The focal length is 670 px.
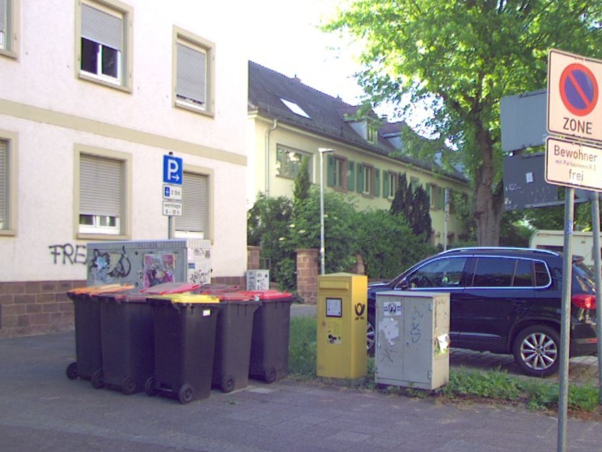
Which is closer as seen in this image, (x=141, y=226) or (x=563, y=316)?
(x=563, y=316)

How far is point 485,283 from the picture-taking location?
9.22 m

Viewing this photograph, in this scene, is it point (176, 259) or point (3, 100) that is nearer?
point (176, 259)

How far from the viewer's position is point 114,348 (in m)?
7.22

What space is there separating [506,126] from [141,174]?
898 centimetres

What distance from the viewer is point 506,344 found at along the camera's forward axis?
29.5 feet

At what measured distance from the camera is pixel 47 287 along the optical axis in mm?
12368

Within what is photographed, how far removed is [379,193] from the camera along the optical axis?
111 feet

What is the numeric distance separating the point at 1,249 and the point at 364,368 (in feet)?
23.5

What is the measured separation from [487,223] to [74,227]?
16414 mm

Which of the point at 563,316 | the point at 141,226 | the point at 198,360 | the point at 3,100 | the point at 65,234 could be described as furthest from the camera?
the point at 141,226

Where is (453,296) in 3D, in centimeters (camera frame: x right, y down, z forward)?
(176, 79, 766)

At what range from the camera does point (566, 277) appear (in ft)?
28.9

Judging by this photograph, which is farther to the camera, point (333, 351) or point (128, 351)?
point (333, 351)

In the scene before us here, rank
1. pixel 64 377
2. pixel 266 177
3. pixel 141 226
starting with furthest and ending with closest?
1. pixel 266 177
2. pixel 141 226
3. pixel 64 377

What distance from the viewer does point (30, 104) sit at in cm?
1227

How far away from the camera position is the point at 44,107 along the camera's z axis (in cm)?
1250

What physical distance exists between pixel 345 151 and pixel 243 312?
77.9ft

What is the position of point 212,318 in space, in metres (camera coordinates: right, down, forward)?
(-0.93, 0.95, 7.04)

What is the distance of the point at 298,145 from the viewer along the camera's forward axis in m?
27.4

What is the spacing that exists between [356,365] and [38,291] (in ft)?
23.0

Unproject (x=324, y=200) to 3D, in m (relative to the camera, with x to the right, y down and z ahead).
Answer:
(0.73, -0.75, 20.63)

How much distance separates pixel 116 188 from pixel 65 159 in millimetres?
1469
